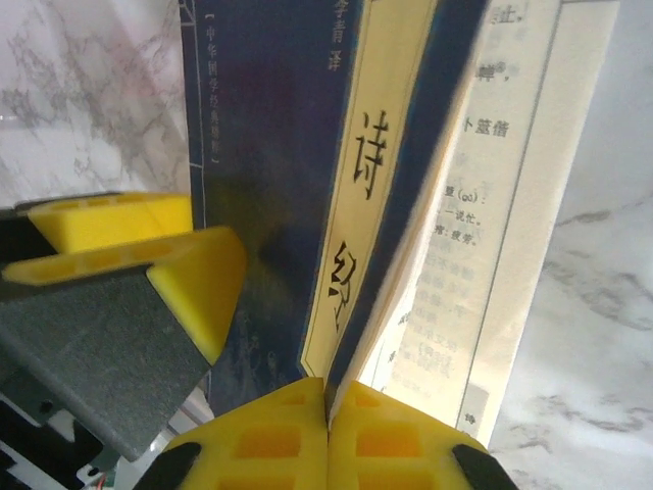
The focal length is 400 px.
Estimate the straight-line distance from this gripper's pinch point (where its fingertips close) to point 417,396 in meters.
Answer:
0.047

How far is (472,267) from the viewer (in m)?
0.105

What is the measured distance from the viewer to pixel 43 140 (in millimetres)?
276

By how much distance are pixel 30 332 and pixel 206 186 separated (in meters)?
0.080

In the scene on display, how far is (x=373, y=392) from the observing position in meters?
0.083

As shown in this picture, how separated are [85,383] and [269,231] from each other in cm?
6.4

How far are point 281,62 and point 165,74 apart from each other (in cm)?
8.4

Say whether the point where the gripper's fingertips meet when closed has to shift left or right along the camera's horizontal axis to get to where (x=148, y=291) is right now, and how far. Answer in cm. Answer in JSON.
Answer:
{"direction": "left", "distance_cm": 4.5}

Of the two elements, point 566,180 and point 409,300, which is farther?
point 409,300

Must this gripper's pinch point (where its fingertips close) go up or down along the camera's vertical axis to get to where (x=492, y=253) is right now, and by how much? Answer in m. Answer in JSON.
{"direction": "up", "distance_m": 0.035}

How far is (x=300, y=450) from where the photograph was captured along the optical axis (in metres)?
0.063

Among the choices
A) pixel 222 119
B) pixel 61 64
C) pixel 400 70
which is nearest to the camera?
pixel 400 70

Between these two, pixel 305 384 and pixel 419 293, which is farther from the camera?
pixel 419 293

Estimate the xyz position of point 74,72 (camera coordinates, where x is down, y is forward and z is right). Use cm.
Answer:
(-9.7, 22.0, -13.9)

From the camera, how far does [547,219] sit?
0.091 meters

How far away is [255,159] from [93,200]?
8.2 centimetres

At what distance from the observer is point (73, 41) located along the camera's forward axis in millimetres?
211

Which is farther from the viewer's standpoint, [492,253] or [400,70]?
[492,253]

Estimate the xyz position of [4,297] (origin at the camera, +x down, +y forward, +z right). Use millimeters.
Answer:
(11, 87, -71)

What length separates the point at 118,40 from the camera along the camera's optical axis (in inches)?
7.26

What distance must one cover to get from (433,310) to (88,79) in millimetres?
214

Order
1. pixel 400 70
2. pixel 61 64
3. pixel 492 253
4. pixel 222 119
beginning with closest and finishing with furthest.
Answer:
pixel 400 70, pixel 492 253, pixel 222 119, pixel 61 64

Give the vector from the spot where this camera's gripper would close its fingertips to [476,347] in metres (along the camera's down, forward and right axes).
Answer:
(-0.009, 0.017, 0.041)

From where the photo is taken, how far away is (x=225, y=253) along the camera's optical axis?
125 mm

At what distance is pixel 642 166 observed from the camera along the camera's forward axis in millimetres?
79

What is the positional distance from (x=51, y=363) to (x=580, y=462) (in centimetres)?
13.1

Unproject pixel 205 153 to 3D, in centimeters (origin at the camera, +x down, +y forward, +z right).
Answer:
(-3.5, 14.9, -4.5)
